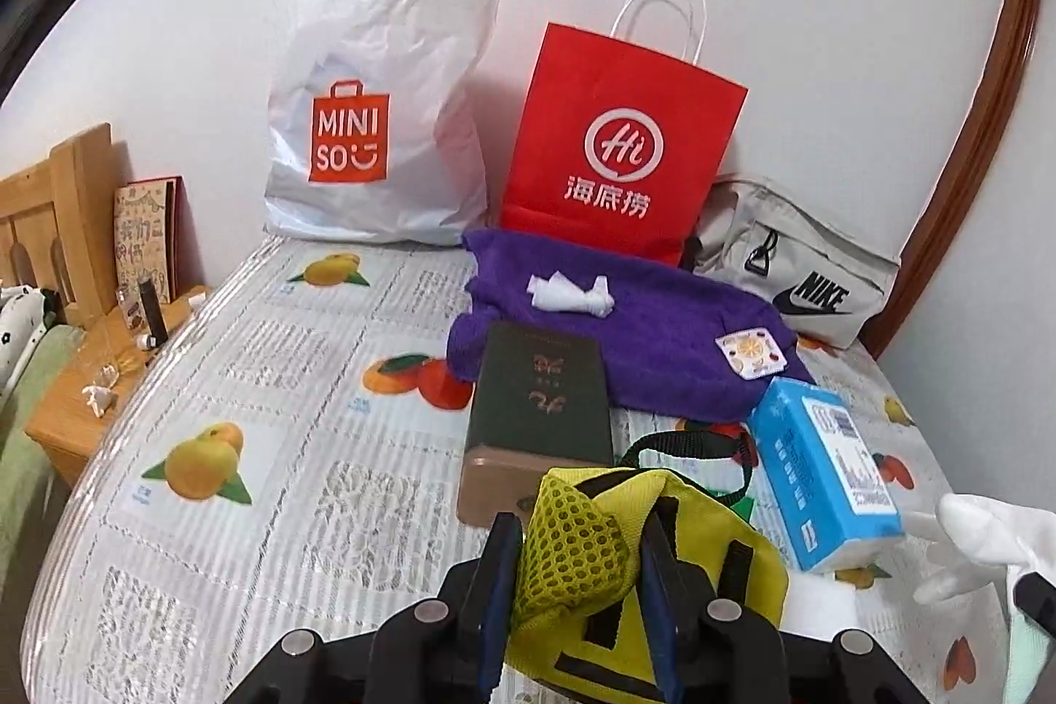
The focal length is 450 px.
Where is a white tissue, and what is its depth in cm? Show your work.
Pixel: (556, 293)
Edge pixels: (527, 287), (613, 298)
Size in pixels = sqrt((613 - 527)^2 + (298 - 287)^2) = 87 px
True size ≈ 8.5 cm
Distance from the camera = focal length * true size / size in pixels = 450 * 8.5 / 87 = 44.0 cm
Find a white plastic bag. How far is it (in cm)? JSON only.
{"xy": [373, 135], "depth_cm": 31.9}
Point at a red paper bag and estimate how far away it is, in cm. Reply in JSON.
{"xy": [625, 132], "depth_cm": 41.0}
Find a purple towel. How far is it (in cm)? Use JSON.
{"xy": [674, 378], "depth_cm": 34.3}
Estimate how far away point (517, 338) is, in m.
0.28
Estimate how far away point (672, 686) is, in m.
0.07
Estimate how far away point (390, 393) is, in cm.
30.0
